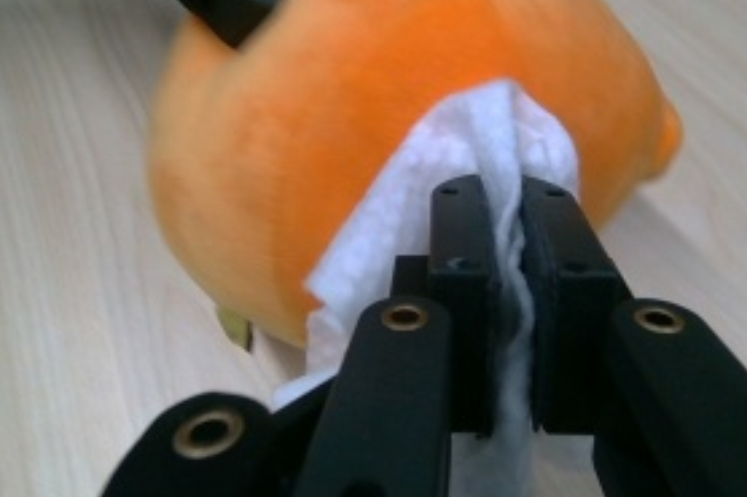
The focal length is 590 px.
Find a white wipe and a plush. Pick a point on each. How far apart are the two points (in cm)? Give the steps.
White wipe: pixel (487, 132), depth ≈ 10.3 cm
Plush: pixel (428, 12), depth ≈ 12.6 cm
Offset in the image plane ≈ 3.0 cm
Depth offset = 12.6 − 10.3 = 2.3 cm
Straight-line distance = √(offset in the image plane² + depth offset²) = √(3.0² + 2.3²) = 3.8 cm
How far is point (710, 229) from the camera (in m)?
0.207
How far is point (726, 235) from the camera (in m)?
0.205
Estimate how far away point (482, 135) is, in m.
0.103
